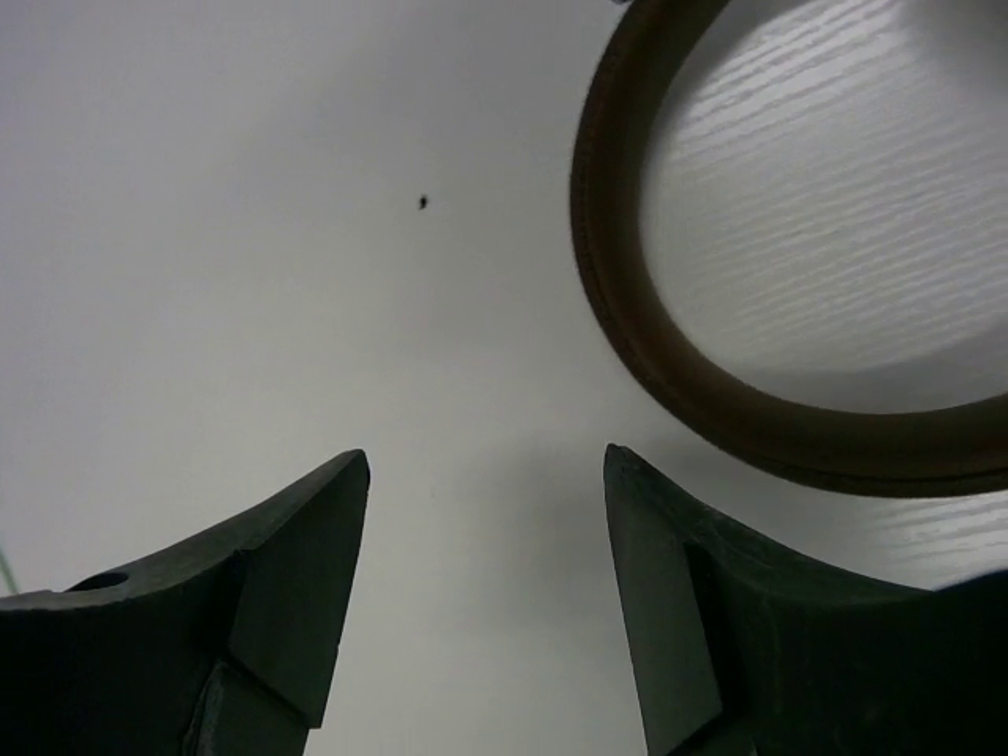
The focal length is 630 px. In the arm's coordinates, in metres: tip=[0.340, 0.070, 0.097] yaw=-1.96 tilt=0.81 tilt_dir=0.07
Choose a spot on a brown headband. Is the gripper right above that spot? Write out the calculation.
Brown headband: at (939, 452)
Where the gripper would land: (579, 407)
Offset right in the picture ≈ 0.101 m
Offset up in the picture ≈ -0.001 m
Picture right, in the arm's axes = (cos(yaw), sin(yaw)) = (cos(-1.96), sin(-1.96)) = (-0.379, -0.925)
Picture up, in the arm's axes = (-sin(yaw), cos(yaw)) = (0.925, -0.379)
Move = offset right × picture right + offset up × picture up = 0.101 × (-0.379, -0.925) + (-0.001) × (0.925, -0.379) = (-0.039, -0.093) m
Goal = tip + move = (0.340, 0.070) + (-0.039, -0.093) = (0.301, -0.023) m
Length of the move = √((-0.039)² + (-0.093)²) = 0.101 m
Lined up (within 0.02 m)? 0.101 ≥ 0.02, so no
